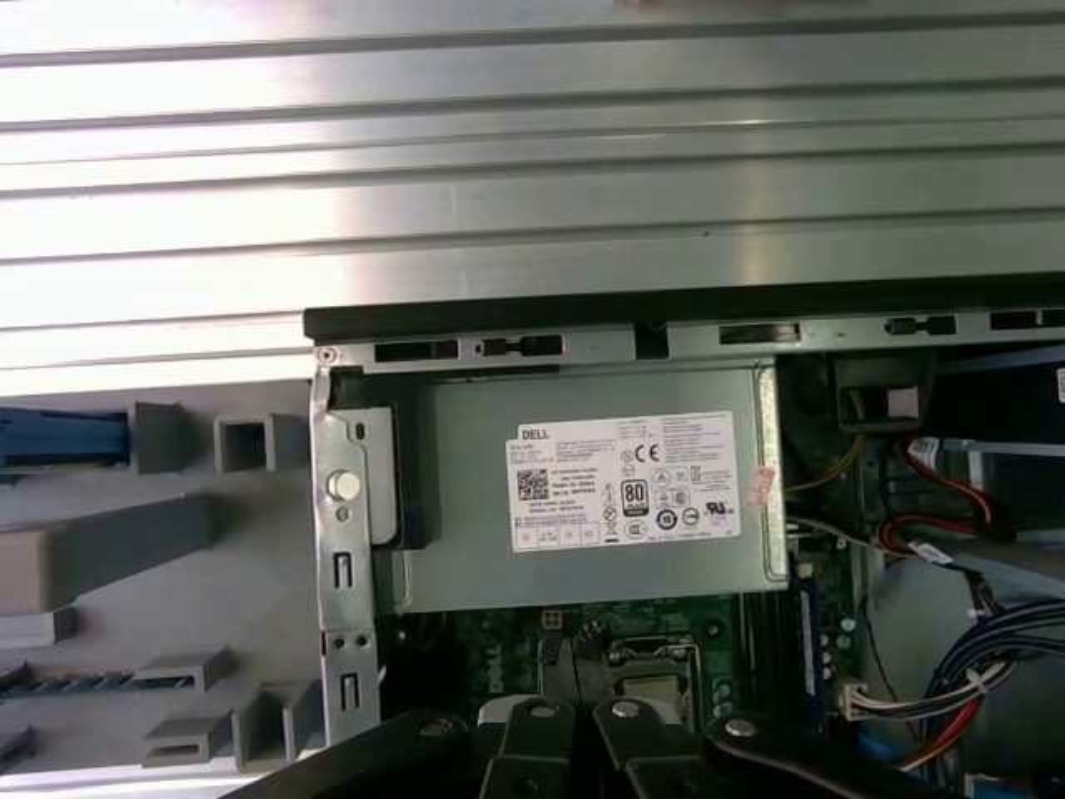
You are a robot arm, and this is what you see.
**Question:** the white sticker at pixel <641, 478> how wide
Use a full sentence.
**Answer:** To grasp the white sticker at pixel <641, 478>, the gripper must open about 4.1 cm.

**Question:** Figure out the length of the white sticker at pixel <641, 478>. Use a full sentence.
**Answer:** The estimated length of the white sticker at pixel <641, 478> is 7.6 cm.

